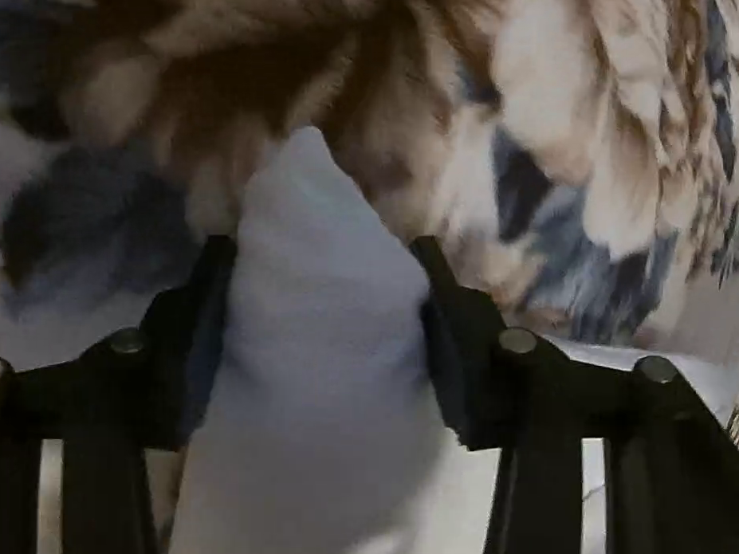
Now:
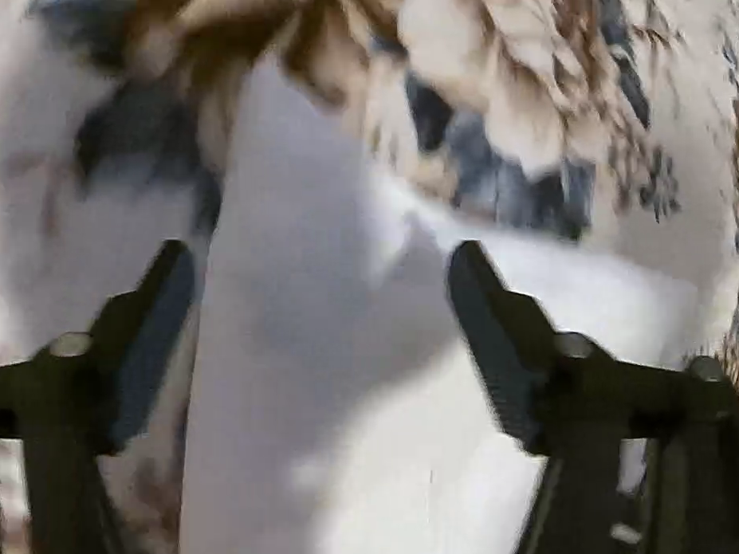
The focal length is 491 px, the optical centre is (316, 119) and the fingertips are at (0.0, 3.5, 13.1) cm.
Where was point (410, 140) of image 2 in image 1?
[487, 226]
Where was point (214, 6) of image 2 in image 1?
[218, 19]
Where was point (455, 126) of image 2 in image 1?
[548, 206]
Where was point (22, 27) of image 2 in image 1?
out of view
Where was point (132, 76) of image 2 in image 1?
[77, 139]
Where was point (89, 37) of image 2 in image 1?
[6, 79]
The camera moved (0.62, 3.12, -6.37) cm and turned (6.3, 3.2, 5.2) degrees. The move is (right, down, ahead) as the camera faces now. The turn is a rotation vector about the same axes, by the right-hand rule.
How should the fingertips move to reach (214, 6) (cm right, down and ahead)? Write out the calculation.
Same point in image 1: (218, 19)
Lens distortion: small
Without the rotation = (218, 19) rotated by (-6.3, -3.2, -5.2) degrees = (185, 84)
Disparity in y = 84 − 6 = 78 px
Pixels from centre = 84 − 119 = -35 px
Depth = (focal length × move down − pixels from centre × move ahead) ÷ disparity = (491 × 3.12 − (-35) × (-6.37)) ÷ 78 = (1531.92 − 222.95) ÷ 78 = 1308.97 ÷ 78 = 16.8 cm
Right of the camera ≈ -3.6 cm
Down from the camera ≈ -4.0 cm
Offset = (right, down, depth) − fingertips = (-3.6, -4.0, 16.8) − (0.0, 3.5, 13.1) = (-3.6, -7.5, 3.7) cm
Would closing now pinch that exact spot? no
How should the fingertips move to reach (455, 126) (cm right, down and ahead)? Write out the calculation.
Same point in image 1: (548, 206)
Lens distortion: noticeable, but triangulation still works here
Without the rotation = (548, 206) rotated by (-6.3, -3.2, -5.2) degrees = (530, 240)
Disparity in y = 240 − 126 = 114 px
Pixels from centre = 240 − 119 = 121 px
Depth = (focal length × move down − pixels from centre × move ahead) ÷ disparity = (491 × 3.12 − 121 × (-6.37)) ÷ 114 = (1531.92 − (-770.77)) ÷ 114 = 2302.69 ÷ 114 = 20.2 cm
Right of the camera ≈ 5.9 cm
Down from the camera ≈ 0.3 cm
Offset = (right, down, depth) − fingertips = (5.9, 0.3, 20.2) − (0.0, 3.5, 13.1) = (5.9, -3.2, 7.1) cm
Would closing now pinch that exact spot? no
